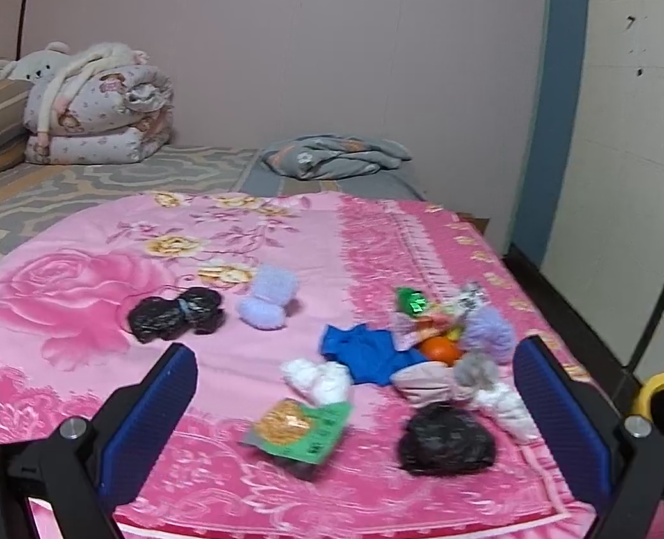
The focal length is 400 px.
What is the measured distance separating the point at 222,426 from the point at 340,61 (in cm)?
173.1

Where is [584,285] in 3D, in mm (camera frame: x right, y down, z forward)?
(961, 80, 1280)

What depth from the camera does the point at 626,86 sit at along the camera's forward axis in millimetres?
971

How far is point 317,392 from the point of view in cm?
33.9

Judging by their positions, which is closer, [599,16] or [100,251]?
[100,251]

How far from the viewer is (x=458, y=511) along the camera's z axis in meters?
0.236

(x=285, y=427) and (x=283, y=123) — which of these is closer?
(x=285, y=427)

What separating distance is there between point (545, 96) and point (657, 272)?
1092 millimetres

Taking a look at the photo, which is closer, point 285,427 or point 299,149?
point 285,427

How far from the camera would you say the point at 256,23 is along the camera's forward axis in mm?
1566

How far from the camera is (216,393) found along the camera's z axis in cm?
34.8

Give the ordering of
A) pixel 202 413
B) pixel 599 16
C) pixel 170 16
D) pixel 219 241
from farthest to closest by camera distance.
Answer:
pixel 170 16
pixel 599 16
pixel 219 241
pixel 202 413

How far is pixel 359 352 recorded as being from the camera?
405 millimetres

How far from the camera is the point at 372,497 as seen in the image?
25.1 cm

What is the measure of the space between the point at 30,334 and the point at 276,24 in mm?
1722

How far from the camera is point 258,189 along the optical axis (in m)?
1.193

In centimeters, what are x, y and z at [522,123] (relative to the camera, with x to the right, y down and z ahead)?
(96.0, -72.4, 172.1)

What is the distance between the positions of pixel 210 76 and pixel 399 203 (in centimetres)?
125.9

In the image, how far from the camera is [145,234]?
26.26 inches

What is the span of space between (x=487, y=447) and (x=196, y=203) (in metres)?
0.782

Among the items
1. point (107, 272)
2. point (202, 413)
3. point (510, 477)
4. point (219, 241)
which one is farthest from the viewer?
point (219, 241)

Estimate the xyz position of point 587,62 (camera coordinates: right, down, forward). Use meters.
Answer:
(1.035, -0.822, 1.181)

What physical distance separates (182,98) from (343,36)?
0.847m
